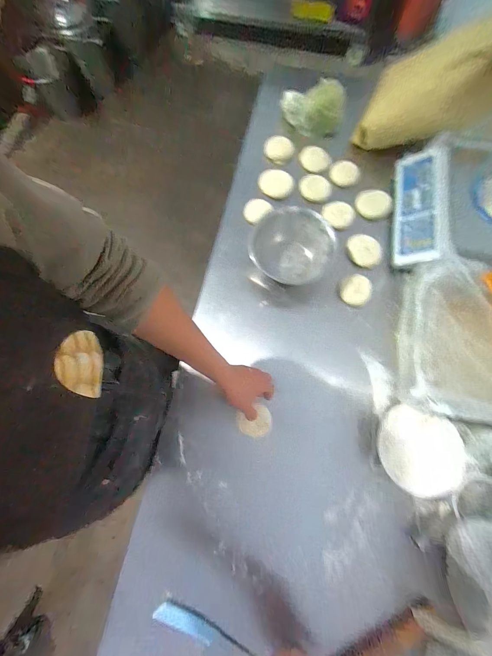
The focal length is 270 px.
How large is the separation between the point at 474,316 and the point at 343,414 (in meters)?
0.354

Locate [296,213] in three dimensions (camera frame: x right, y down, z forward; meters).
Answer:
(0.127, -0.288, 0.685)

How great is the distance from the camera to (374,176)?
98.1cm

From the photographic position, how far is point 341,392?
2.145 ft

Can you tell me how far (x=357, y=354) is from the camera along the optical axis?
2.237 ft

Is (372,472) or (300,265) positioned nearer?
(372,472)

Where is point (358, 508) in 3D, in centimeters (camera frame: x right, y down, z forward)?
(24.2, 38.6, 58.3)

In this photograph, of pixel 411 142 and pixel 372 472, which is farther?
pixel 411 142

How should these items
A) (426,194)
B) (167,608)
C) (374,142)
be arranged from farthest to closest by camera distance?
(374,142) > (426,194) > (167,608)

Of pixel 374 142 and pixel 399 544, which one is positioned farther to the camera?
pixel 374 142

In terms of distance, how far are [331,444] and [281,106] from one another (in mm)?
982

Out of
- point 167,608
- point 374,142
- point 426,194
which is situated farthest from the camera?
point 374,142

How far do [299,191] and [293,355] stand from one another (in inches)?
18.82

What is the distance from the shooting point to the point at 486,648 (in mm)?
428

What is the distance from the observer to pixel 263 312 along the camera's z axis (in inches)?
27.87

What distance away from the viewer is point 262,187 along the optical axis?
788 mm

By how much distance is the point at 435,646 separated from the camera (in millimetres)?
480

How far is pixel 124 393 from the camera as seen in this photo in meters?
0.433

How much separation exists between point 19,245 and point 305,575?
27.99 inches

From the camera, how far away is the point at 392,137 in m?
0.803

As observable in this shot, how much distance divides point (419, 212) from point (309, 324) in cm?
41.3

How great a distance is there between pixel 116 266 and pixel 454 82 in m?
0.913

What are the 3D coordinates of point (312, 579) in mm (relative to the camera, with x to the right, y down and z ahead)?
(130, 493, 532)
